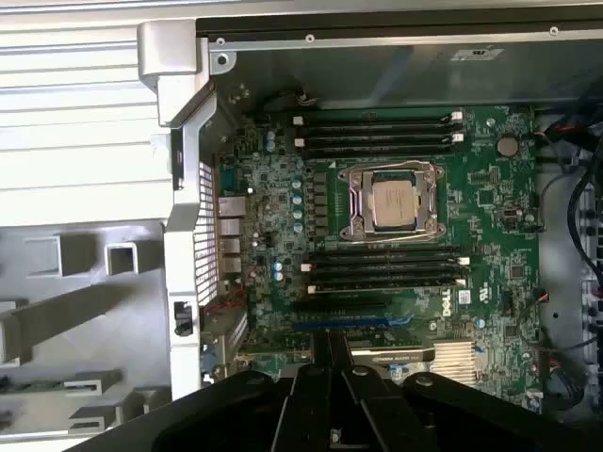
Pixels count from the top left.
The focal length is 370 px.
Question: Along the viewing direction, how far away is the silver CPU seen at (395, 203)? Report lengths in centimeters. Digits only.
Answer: 35.0

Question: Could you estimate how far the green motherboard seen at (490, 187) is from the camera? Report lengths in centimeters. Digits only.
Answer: 35.6

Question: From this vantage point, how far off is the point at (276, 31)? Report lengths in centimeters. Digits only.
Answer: 20.6

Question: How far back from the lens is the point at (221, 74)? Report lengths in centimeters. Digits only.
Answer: 21.3

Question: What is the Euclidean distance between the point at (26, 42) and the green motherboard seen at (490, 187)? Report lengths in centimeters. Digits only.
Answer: 49.3

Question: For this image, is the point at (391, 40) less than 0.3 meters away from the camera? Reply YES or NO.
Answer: YES

